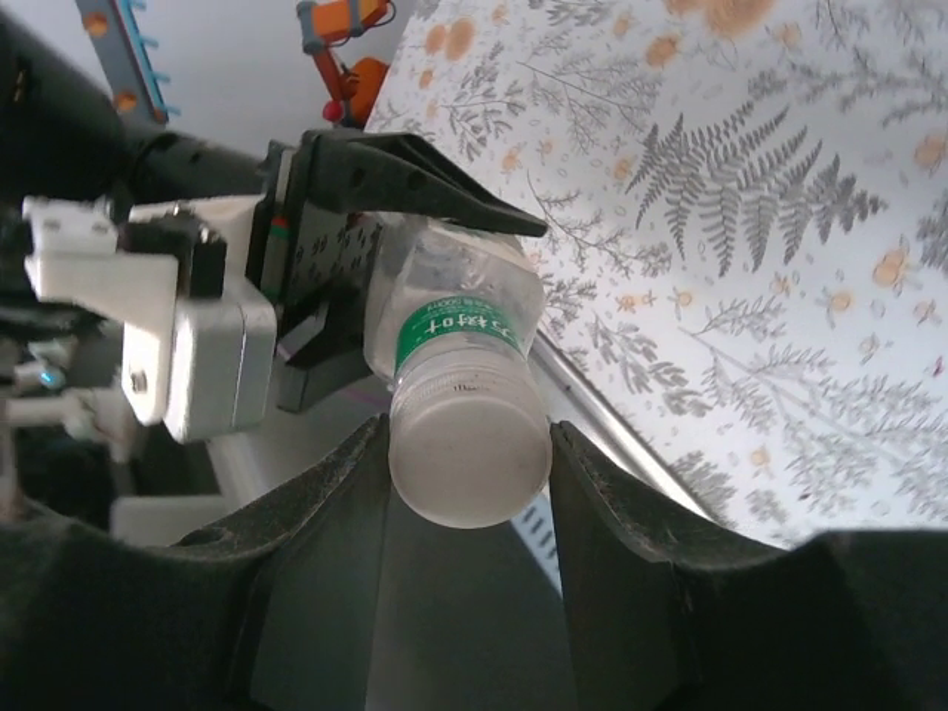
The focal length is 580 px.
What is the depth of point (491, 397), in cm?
13.0
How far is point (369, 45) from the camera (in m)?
0.687
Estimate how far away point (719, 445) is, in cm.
35.1
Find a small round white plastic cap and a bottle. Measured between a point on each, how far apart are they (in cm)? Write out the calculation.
Small round white plastic cap: pixel (468, 451), depth ≈ 13.5 cm
Bottle: pixel (455, 295), depth ≈ 19.5 cm
Offset in the image plane ≈ 4.2 cm
Depth offset = 19.5 - 13.5 = 6.0 cm
Distance = √(offset in the image plane² + depth offset²) = √(4.2² + 6.0²) = 7.3 cm
